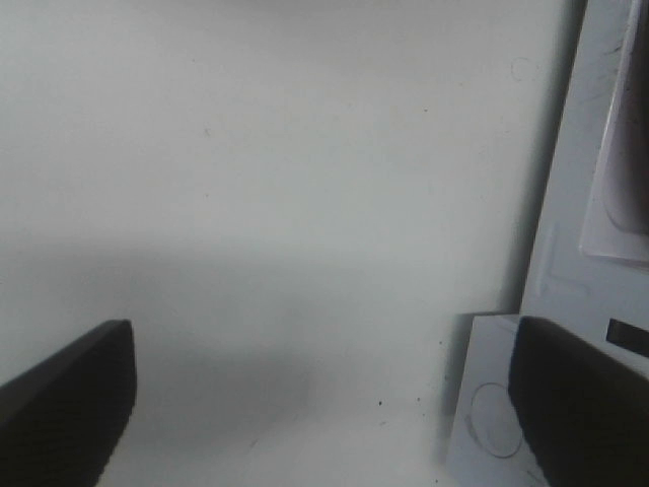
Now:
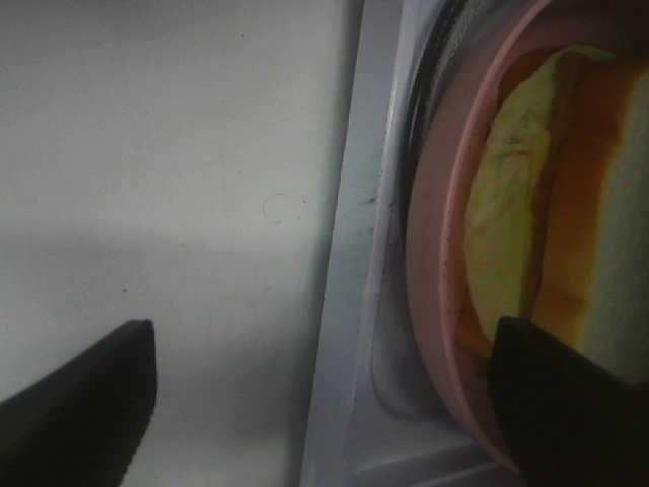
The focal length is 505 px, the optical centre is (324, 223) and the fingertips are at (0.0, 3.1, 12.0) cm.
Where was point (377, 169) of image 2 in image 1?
[624, 25]
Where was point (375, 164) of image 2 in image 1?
[621, 22]
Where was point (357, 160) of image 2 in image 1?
[600, 24]
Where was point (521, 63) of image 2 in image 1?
out of view
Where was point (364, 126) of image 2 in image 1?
out of view
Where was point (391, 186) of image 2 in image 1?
[634, 36]
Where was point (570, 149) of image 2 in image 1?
out of view
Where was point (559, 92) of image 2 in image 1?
out of view
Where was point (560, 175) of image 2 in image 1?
out of view
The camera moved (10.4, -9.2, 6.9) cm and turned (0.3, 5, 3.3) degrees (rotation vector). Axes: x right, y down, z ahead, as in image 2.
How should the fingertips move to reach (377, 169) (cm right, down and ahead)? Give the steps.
Match in image 1: (624, 25)
Lens distortion: small
Without the rotation = (624, 25) rotated by (-0.3, -5, -3.3) degrees = (556, 22)
Disparity in x = 556 - 377 = 179 px
Pixels from centre = 556 - 324 = 232 px
Depth = (focal length * move right - pixels from centre * move ahead) / disparity = (505 * 10.4 - 232 * 6.9) / 179 = (5252 - 1600.8) / 179 = 3651.2 / 179 = 20.4 cm
Right of the camera = (x - centre x) * depth / focal length = (377 - 324) * 20.4 / 505 = 2.1 cm
Down from the camera = (y - centre y) * depth / focal length = (169 - 223) * 20.4 / 505 = -2.2 cm
Offset = (right, down, depth) - fingertips = (2.1, -2.2, 20.4) - (0.0, 3.1, 12.0) = (2.1, -5.3, 8.4) cm
Between the fingers? no
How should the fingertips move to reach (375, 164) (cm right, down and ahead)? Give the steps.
Match in image 1: (621, 22)
Lens distortion: small
Without the rotation = (621, 22) rotated by (-0.3, -5, -3.3) degrees = (553, 19)
Disparity in x = 553 - 375 = 178 px
Pixels from centre = 553 - 324 = 229 px
Depth = (focal length * move right - pixels from centre * move ahead) / disparity = (505 * 10.4 - 229 * 6.9) / 178 = (5252 - 1580.1) / 178 = 3671.9 / 178 = 20.6 cm
Right of the camera = (x - centre x) * depth / focal length = (375 - 324) * 20.6 / 505 = 2.1 cm
Down from the camera = (y - centre y) * depth / focal length = (164 - 223) * 20.6 / 505 = -2.4 cm
Offset = (right, down, depth) - fingertips = (2.1, -2.4, 20.6) - (0.0, 3.1, 12.0) = (2.1, -5.5, 8.6) cm
Between the fingers? no
